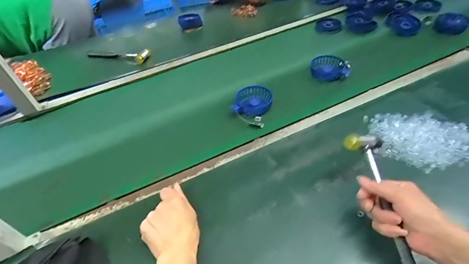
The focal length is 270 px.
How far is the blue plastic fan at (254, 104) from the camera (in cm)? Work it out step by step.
Edge pixels: (265, 86), (250, 125)
Actual size ≈ 10.2 cm
Size in the image = √((265 - 250)² + (125 - 86)²) = 42 px
Distance = focal length × actual size / size in the image = 270 × 10.2 / 42 = 65.6 cm
